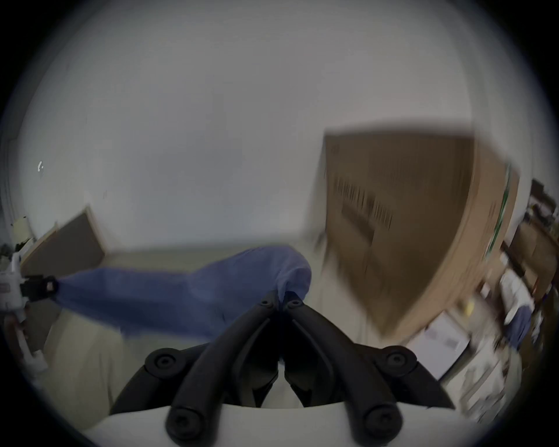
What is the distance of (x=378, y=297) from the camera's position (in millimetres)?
352

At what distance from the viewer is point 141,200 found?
678mm

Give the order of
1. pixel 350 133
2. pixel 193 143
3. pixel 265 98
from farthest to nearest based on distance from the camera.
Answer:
pixel 193 143 > pixel 265 98 > pixel 350 133

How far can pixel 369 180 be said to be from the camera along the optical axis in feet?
1.211

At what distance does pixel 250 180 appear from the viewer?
0.693 meters

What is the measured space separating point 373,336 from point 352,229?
0.328 m

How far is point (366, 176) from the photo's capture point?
375 mm

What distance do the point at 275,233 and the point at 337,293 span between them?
0.409 m

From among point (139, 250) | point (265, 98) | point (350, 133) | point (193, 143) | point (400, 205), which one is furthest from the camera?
point (139, 250)

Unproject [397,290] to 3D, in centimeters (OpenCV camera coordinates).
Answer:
(25.2, 14.2, 27.6)

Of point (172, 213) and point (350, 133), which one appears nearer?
point (350, 133)

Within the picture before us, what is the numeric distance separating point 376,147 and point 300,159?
1.292 feet

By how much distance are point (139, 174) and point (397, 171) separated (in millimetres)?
1003

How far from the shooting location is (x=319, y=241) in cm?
67.3

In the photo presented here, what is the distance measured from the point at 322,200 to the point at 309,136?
11.74 inches

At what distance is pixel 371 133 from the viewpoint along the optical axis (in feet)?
1.014

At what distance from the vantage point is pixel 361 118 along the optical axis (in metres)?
0.576

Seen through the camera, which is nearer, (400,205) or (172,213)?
(400,205)

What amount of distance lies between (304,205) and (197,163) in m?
0.527

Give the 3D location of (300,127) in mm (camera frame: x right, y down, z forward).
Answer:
(86, -392, 598)

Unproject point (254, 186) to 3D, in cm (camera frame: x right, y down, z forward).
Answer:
(-11.1, -16.3, 70.8)

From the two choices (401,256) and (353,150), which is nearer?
(401,256)

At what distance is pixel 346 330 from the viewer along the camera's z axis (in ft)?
1.068
